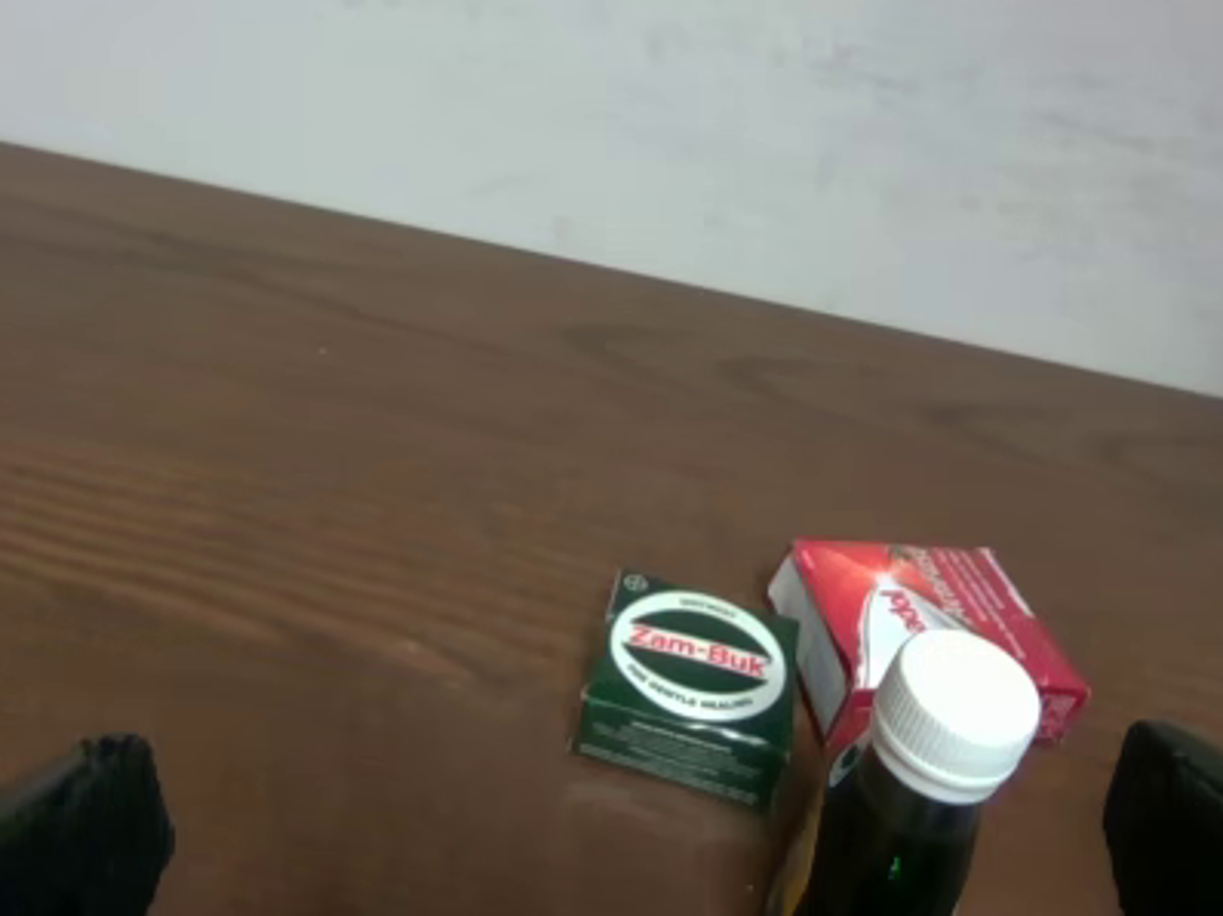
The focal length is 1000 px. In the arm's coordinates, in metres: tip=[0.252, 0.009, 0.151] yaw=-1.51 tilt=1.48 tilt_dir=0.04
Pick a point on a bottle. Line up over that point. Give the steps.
Bottle: at (868, 883)
Going straight down, the gripper lands: below the image
Error right in the image ~ 0.075 m
Error up in the image ~ 0.061 m
Image right, in the arm's axes = (cos(yaw), sin(yaw)) = (cos(-1.51), sin(-1.51)) = (0.061, -0.998)
Image up, in the arm's axes = (-sin(yaw), cos(yaw)) = (0.998, 0.061)
Move = error right * image right + error up * image up = 0.075 * (0.061, -0.998) + 0.061 * (0.998, 0.061) = (0.065, -0.071) m
Goal = tip + move = (0.252, 0.009) + (0.065, -0.071) = (0.317, -0.062) m
Distance to move = sqrt(0.065**2 + (-0.071)**2) = 0.096 m
Already lined up (within 0.02 m)? 0.096 >= 0.02, so no
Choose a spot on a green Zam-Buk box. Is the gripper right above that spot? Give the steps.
Green Zam-Buk box: at (689, 687)
Going straight down, the gripper lands: below the image
Error right in the image ~ 0.052 m
Error up in the image ~ 0.149 m
Image right, in the arm's axes = (cos(yaw), sin(yaw)) = (cos(-1.51), sin(-1.51)) = (0.061, -0.998)
Image up, in the arm's axes = (-sin(yaw), cos(yaw)) = (0.998, 0.061)
Move = error right * image right + error up * image up = 0.052 * (0.061, -0.998) + 0.149 * (0.998, 0.061) = (0.152, -0.043) m
Goal = tip + move = (0.252, 0.009) + (0.152, -0.043) = (0.404, -0.034) m
Distance to move = sqrt(0.152**2 + (-0.043)**2) = 0.158 m
Lined up (within 0.02 m)? 0.158 >= 0.02, so no
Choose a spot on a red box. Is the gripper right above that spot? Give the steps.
Red box: at (861, 591)
Going straight down, the gripper lands: below the image
Error right in the image ~ 0.112 m
Error up in the image ~ 0.193 m
Image right, in the arm's axes = (cos(yaw), sin(yaw)) = (cos(-1.51), sin(-1.51)) = (0.061, -0.998)
Image up, in the arm's axes = (-sin(yaw), cos(yaw)) = (0.998, 0.061)
Move = error right * image right + error up * image up = 0.112 * (0.061, -0.998) + 0.193 * (0.998, 0.061) = (0.199, -0.100) m
Goal = tip + move = (0.252, 0.009) + (0.199, -0.100) = (0.451, -0.091) m
Distance to move = sqrt(0.199**2 + (-0.100)**2) = 0.223 m
Lined up (within 0.02 m)? 0.223 >= 0.02, so no
